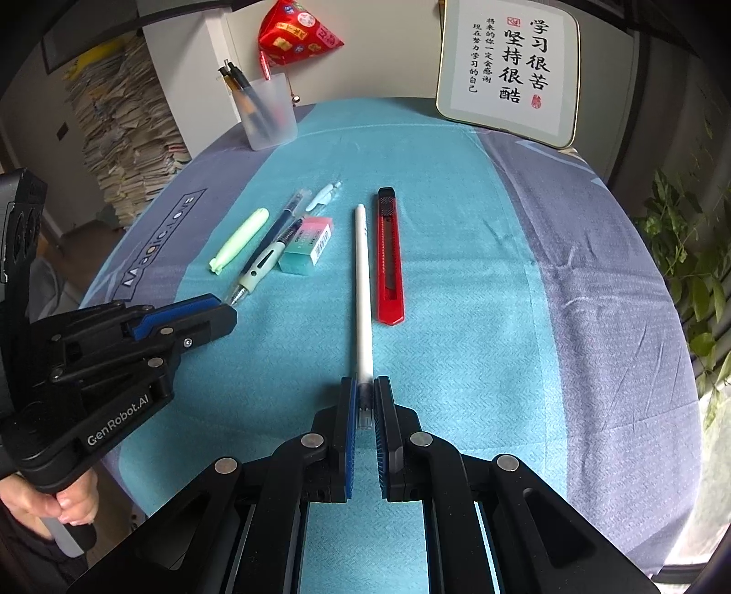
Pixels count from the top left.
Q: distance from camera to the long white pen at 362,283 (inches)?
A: about 6.2 in
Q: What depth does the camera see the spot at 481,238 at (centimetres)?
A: about 17.3 cm
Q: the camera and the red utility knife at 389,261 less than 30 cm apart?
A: yes
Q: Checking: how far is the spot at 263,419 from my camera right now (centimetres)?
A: about 12.4 cm
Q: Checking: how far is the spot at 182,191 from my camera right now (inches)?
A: about 11.1 in
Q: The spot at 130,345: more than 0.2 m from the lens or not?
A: no
